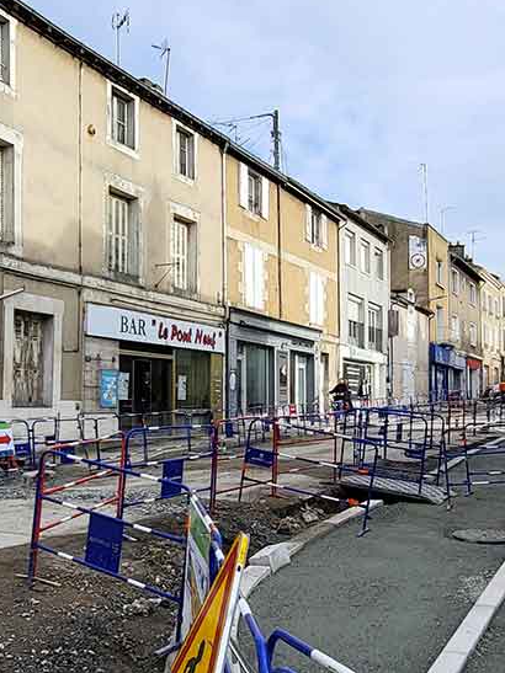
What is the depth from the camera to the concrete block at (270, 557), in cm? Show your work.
Opposite edges: (251, 566), (287, 542)
Actual size parallel to the image plane ≈ 38.0 cm
Size in pixels = sqrt((287 - 251)^2 + (566 - 542)^2) = 43 px
Focal length ≈ 860 px
Depth = focal length * actual size / size in pixels = 860 * 38.0 / 43 = 760.0 cm
